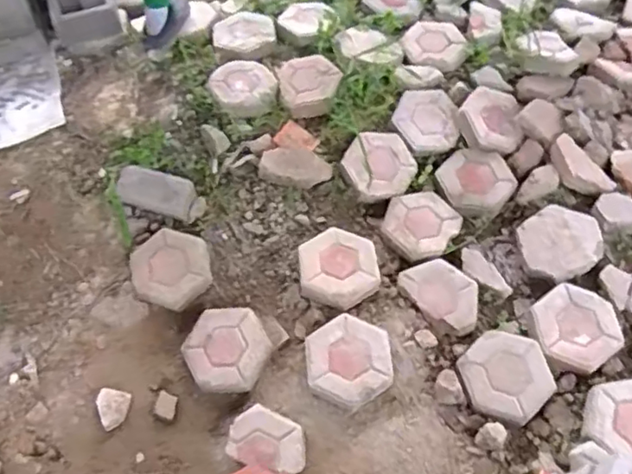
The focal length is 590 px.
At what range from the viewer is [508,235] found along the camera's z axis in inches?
64.28

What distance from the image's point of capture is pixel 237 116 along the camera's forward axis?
174.7cm

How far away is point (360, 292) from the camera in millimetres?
1497

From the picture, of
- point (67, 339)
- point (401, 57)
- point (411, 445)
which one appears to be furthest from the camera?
point (401, 57)

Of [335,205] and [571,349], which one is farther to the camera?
[335,205]

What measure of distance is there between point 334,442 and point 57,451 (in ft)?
2.178

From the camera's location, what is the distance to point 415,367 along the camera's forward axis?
1.439 metres

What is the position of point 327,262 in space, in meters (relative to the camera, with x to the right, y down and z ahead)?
(0.029, 0.065, 1.517)

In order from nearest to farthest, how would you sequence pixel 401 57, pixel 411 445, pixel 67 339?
pixel 411 445
pixel 67 339
pixel 401 57

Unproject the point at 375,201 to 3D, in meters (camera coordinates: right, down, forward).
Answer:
(0.169, -0.099, 1.683)

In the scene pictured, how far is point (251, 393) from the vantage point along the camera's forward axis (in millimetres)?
1429

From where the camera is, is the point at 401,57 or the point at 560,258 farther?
the point at 401,57

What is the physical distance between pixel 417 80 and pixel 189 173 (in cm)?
74.3

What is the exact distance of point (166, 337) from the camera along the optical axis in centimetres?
151.0

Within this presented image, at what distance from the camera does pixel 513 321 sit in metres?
1.501

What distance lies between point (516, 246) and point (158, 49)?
4.135 ft

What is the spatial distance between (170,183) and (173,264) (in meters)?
0.232

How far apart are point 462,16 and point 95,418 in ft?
5.458

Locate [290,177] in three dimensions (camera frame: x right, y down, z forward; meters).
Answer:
(-0.070, -0.166, 1.661)

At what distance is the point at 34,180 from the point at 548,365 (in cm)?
144.4

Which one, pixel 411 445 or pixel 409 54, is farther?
pixel 409 54

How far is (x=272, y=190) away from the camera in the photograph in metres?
1.664

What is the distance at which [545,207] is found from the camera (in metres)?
1.613
